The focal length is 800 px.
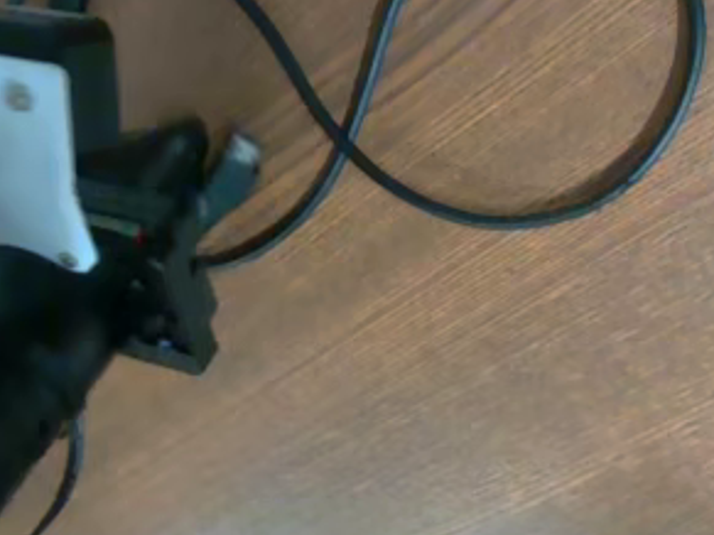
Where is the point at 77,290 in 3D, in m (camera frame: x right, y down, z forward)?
(-0.092, 0.008, 0.273)

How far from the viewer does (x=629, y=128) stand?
0.298 m

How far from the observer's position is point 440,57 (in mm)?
323

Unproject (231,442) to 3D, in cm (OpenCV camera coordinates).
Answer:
(-6.2, 8.8, 40.3)

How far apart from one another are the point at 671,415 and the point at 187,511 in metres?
0.254

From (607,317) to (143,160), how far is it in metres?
0.190

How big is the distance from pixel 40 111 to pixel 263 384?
7.28 inches

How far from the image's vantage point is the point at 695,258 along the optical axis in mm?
296

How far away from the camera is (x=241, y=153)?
0.355 meters

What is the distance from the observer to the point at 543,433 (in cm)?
33.4

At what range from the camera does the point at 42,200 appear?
256mm

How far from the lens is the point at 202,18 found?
14.34 inches

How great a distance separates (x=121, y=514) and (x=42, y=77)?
28.3 centimetres

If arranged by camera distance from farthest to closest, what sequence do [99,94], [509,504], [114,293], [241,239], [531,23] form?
[241,239]
[509,504]
[531,23]
[114,293]
[99,94]

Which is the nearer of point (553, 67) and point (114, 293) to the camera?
point (114, 293)

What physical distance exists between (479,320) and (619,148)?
9.1 cm

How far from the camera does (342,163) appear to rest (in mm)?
348

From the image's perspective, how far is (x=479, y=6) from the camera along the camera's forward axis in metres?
0.312

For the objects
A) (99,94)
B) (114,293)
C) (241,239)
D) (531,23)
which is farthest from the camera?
(241,239)

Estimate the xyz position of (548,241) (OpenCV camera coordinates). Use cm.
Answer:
(7.8, -1.0, 31.8)

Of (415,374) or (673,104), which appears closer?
(673,104)

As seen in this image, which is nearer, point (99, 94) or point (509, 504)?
point (99, 94)

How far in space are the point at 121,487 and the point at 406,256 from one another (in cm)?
21.6
